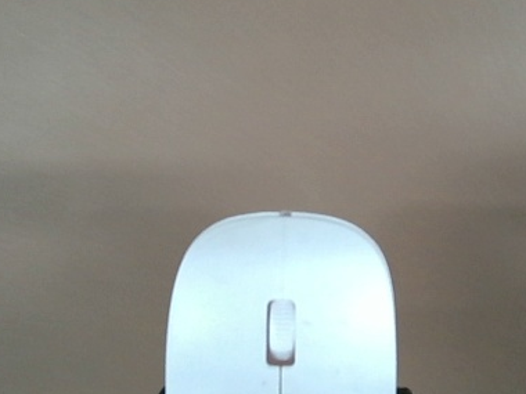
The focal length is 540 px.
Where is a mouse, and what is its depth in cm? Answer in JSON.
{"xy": [281, 375], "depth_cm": 13.1}
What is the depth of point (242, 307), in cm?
13.0
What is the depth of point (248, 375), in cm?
13.1
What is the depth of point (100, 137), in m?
0.258
